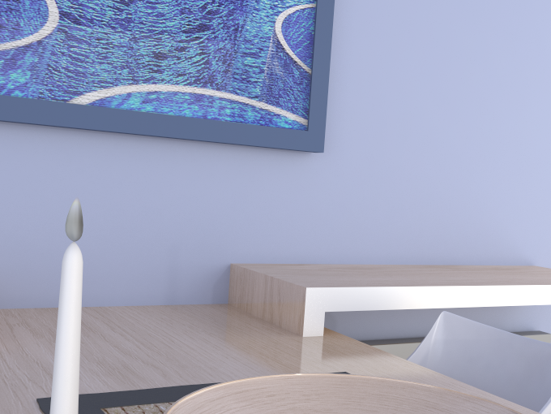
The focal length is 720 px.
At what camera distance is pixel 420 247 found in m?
2.49

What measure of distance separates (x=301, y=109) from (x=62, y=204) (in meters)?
0.74

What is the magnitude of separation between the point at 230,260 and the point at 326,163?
1.45 feet

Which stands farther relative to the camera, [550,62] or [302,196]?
[550,62]

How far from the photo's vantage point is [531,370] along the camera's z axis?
1610 millimetres

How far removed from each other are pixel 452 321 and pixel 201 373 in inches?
29.2

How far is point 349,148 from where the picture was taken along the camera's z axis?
2.33 meters

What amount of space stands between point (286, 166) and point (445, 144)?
64cm

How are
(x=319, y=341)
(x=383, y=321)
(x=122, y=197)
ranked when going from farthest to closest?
1. (x=383, y=321)
2. (x=122, y=197)
3. (x=319, y=341)

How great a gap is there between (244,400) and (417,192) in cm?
159

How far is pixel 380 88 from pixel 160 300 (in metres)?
0.99

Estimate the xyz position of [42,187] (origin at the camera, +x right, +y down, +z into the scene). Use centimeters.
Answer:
(-61, -5, 191)

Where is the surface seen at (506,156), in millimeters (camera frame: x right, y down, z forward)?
(868, -190, 2656)

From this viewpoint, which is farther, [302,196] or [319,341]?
[302,196]

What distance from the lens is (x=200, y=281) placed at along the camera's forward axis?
2.13 meters

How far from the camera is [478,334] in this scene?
1.76 metres

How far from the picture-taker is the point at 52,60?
1.84 m

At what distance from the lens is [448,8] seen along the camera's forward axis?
97.8 inches

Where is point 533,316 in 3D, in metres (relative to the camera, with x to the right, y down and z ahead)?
(1.02, 0.43, 2.78)

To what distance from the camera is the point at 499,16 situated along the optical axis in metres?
2.60

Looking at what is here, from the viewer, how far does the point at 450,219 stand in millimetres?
2550

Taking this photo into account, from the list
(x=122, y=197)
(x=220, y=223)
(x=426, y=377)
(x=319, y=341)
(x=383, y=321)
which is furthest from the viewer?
(x=383, y=321)

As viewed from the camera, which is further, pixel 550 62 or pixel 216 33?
pixel 550 62
